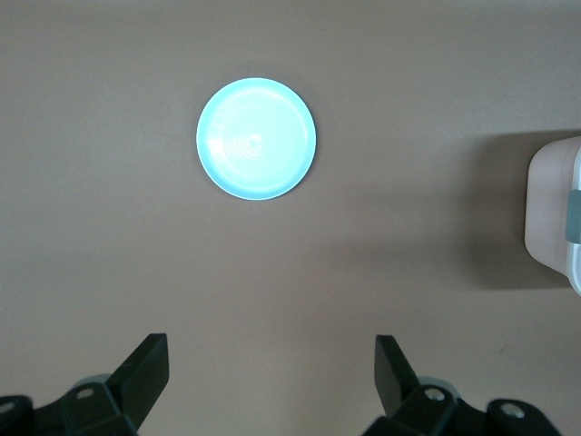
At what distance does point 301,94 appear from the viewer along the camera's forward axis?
54.9cm

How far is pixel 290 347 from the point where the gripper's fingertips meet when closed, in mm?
476

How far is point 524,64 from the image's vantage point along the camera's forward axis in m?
0.54

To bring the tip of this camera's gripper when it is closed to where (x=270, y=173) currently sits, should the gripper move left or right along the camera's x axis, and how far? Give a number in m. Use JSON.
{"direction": "left", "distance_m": 0.027}

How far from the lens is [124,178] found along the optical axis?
1.885 ft

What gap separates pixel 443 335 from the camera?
23.77 inches

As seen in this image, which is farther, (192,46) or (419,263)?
(419,263)

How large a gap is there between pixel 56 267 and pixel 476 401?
77.2cm

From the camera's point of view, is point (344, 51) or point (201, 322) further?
point (201, 322)

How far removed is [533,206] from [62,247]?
0.77 m

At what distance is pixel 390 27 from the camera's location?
53.1cm

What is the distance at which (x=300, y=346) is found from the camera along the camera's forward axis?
0.61m

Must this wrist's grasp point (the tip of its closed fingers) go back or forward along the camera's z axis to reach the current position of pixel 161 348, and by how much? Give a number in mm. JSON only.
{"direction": "back", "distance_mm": 22}

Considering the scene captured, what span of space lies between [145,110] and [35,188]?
230 millimetres

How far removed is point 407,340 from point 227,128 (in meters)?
0.47

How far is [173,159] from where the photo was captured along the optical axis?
56.8 cm

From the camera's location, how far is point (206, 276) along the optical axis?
597 mm

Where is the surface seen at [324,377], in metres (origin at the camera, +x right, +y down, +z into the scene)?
(0.055, 0.275, 0.620)

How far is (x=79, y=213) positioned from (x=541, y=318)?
31.60 inches

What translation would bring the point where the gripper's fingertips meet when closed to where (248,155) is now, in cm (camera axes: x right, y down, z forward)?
(-6.1, -16.7, 39.5)

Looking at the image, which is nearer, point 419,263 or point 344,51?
point 344,51

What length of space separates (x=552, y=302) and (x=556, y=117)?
0.30m

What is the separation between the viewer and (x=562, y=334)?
1.964ft

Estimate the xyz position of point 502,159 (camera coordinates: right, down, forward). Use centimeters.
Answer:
(33.4, -10.0, 55.7)

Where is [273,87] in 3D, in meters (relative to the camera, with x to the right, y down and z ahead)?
(-0.030, -0.205, 0.535)
